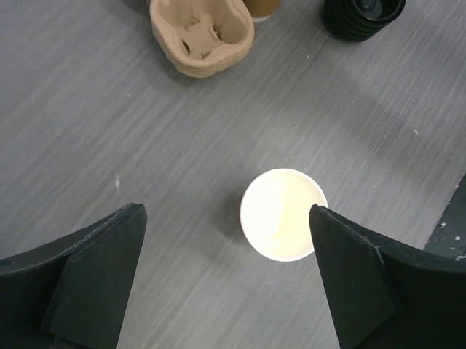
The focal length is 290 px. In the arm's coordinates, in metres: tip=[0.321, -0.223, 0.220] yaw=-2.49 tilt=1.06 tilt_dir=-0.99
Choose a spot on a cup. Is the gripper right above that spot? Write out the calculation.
Cup: at (279, 199)
Spot straight below the gripper: (205, 220)
Offset right in the image ≈ 0.091 m
Offset up in the image ≈ 0.026 m
Image right, in the arm's axes = (cos(yaw), sin(yaw)) = (cos(-2.49), sin(-2.49)) = (-0.795, -0.606)
Image up, in the arm's axes = (-sin(yaw), cos(yaw)) = (0.606, -0.795)
Move = offset right × image right + offset up × image up = 0.091 × (-0.795, -0.606) + 0.026 × (0.606, -0.795) = (-0.057, -0.076) m
Target = tip + move = (0.321, -0.223) + (-0.057, -0.076) = (0.264, -0.299) m
Length of the move = √((-0.057)² + (-0.076)²) = 0.095 m
Lined up (within 0.02 m)? 0.095 ≥ 0.02, so no
